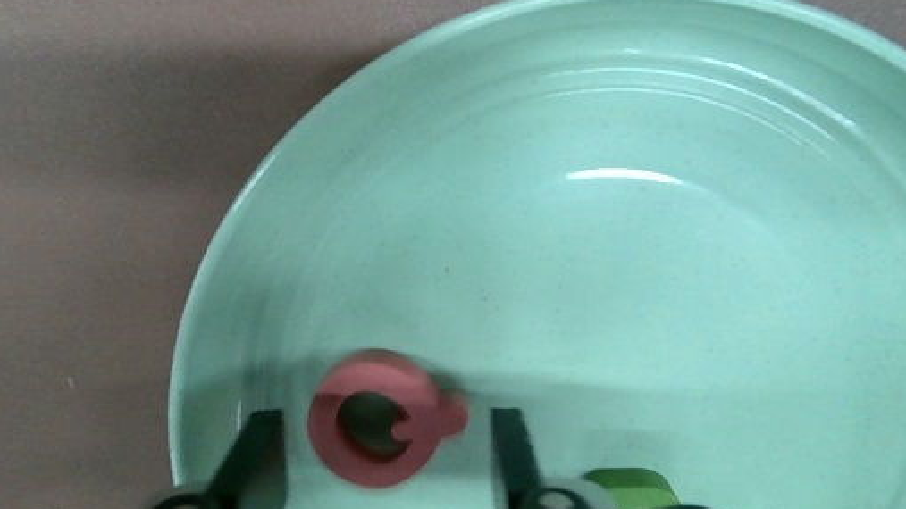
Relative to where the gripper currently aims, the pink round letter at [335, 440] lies twelve millimetres to the left and one millimetre up.
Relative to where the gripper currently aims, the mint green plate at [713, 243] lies seventy-six millimetres to the right and forty-eight millimetres up.
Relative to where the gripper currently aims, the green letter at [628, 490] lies fifty-eight millimetres to the right and eleven millimetres down.
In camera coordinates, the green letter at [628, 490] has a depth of one hundred sixty-four millimetres.
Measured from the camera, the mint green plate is one hundred sixty millimetres away.
